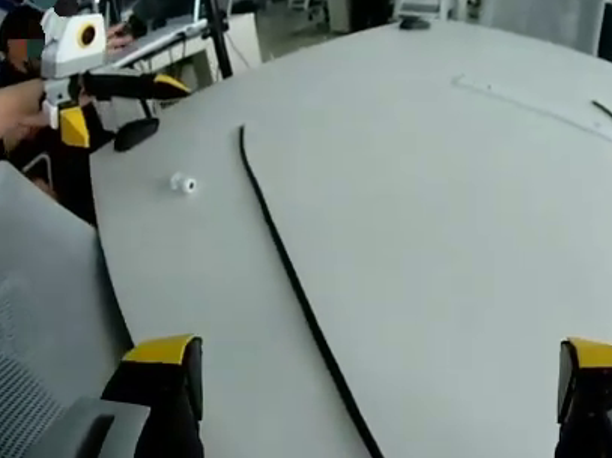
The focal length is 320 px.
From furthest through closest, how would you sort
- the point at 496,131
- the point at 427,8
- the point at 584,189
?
the point at 427,8 → the point at 496,131 → the point at 584,189

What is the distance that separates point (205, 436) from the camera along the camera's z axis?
17.4 centimetres

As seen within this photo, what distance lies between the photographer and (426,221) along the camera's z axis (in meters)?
0.265

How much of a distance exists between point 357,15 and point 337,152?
334.1cm

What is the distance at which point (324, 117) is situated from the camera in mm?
436

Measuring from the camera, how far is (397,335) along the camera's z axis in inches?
7.91

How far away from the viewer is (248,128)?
0.456 meters

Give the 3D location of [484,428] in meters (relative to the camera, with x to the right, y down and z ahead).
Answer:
(0.097, 0.125, 0.140)

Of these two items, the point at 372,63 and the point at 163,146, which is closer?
the point at 163,146

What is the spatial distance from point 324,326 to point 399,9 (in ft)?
9.694

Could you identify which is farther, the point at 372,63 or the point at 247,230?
the point at 372,63

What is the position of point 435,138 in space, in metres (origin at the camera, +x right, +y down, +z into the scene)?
(0.155, -0.109, 0.351)

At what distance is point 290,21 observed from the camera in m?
4.072

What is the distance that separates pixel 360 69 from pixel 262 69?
244 mm

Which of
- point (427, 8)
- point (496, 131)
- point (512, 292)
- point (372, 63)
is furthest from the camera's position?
point (427, 8)

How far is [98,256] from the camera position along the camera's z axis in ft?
1.104

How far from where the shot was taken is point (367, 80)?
518 mm

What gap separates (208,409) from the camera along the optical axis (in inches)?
7.40

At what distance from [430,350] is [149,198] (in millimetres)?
358

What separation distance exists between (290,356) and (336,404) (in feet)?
0.151

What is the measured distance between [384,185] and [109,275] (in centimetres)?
32.8

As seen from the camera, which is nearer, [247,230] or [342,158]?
[247,230]

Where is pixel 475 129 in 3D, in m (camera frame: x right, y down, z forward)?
(0.215, -0.125, 0.350)
